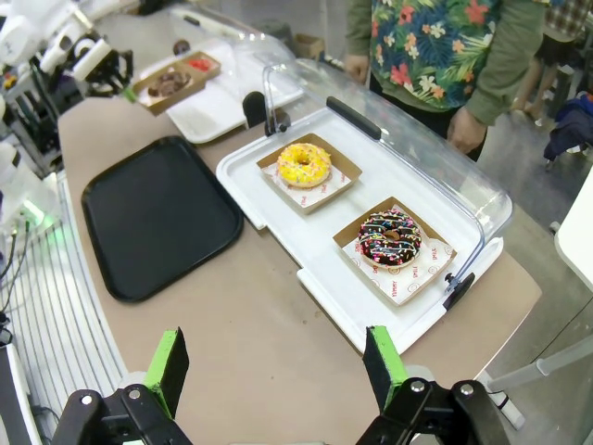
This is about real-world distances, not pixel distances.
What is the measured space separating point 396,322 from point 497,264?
20.4 centimetres

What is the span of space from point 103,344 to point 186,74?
569 millimetres

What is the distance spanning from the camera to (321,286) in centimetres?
45.9

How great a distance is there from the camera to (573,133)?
1405 millimetres

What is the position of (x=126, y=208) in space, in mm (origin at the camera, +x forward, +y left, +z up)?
(598, 333, 41)

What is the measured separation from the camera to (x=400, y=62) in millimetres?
684

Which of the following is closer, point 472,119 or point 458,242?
point 458,242

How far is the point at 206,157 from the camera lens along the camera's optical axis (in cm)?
65.7

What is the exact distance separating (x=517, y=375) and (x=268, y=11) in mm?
3503

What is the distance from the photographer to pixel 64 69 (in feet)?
1.48

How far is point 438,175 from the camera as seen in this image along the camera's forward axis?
359 mm

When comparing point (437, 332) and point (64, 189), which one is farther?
point (64, 189)

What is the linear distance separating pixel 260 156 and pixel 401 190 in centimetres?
27.0

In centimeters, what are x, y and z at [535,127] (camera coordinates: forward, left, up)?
(192.8, -172.9, 73.8)

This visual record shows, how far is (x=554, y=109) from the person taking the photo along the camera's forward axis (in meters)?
1.84

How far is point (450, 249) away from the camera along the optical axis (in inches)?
18.53

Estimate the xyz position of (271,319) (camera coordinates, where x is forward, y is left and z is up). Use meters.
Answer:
(0.463, 0.037, -0.128)

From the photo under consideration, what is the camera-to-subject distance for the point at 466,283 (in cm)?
40.2

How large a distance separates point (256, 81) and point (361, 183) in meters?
0.36

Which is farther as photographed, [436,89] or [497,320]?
[436,89]

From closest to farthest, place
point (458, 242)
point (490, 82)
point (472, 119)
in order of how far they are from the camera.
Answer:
point (458, 242), point (490, 82), point (472, 119)

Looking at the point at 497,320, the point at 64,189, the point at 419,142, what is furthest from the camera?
the point at 64,189

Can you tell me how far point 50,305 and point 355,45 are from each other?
1008 mm
